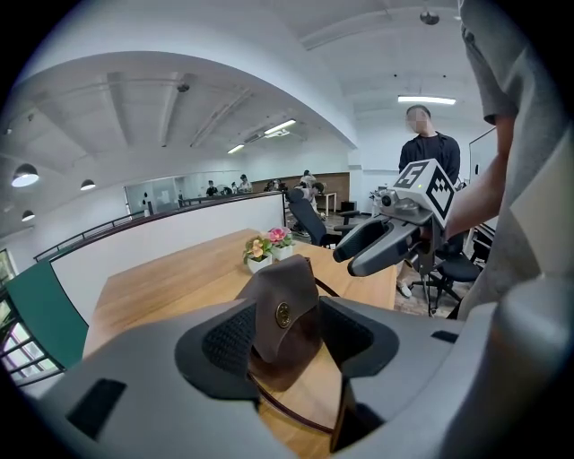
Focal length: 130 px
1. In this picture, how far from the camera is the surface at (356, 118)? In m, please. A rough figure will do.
2.94 m.
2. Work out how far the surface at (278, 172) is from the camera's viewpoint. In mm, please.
5291 mm.
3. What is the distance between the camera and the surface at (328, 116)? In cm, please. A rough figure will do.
187 cm.
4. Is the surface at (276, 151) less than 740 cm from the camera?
Yes.
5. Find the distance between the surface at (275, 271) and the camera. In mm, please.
180 mm.
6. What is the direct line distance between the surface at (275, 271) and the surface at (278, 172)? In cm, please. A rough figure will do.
565 cm.
